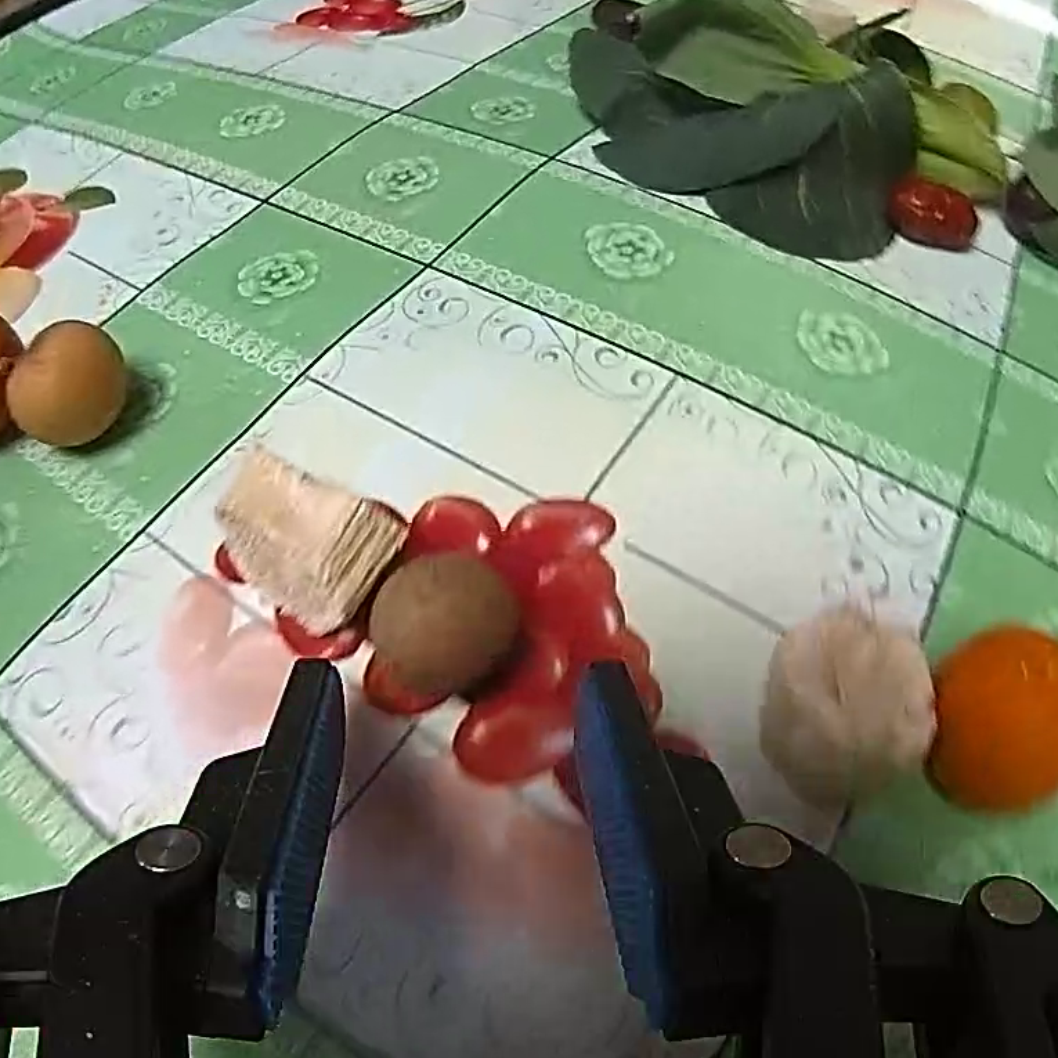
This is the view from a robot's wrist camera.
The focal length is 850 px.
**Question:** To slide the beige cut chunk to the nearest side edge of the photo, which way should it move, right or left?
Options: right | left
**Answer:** left

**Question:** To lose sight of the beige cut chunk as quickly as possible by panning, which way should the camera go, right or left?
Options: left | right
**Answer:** right

